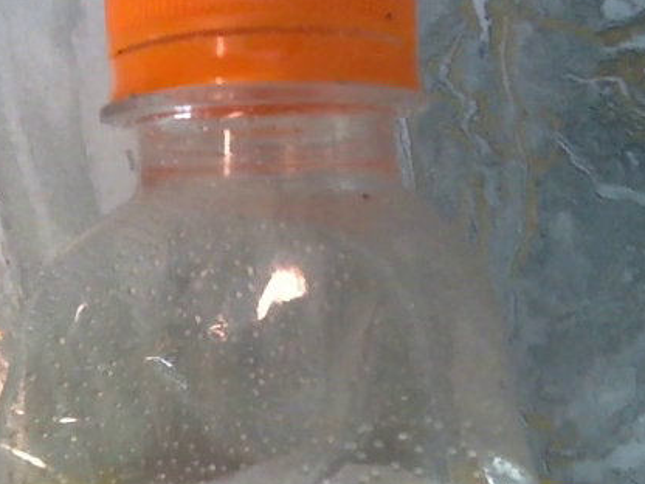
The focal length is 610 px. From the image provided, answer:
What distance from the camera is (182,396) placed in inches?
2.36

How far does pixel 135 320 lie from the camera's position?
0.065 m

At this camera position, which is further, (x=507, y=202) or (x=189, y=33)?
(x=507, y=202)

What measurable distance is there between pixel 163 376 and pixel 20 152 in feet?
0.145

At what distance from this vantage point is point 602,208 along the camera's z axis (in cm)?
10.2

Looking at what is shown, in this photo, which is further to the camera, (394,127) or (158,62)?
(394,127)

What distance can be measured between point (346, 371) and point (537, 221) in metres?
0.053

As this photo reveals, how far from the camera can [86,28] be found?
8.2 centimetres

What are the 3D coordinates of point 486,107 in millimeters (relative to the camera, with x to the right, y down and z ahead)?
(25, -20, 95)

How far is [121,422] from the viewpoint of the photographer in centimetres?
6.0

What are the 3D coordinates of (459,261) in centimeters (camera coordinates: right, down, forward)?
(2.1, 0.3, 9.6)

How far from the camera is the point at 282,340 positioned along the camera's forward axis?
0.203ft

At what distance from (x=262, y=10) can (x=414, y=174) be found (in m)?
0.039

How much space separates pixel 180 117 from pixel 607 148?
68 mm

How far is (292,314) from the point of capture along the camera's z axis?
0.063m

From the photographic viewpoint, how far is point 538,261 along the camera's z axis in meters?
0.101

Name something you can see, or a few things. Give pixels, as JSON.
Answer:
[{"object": "clear plastic bottle", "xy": [265, 360]}]
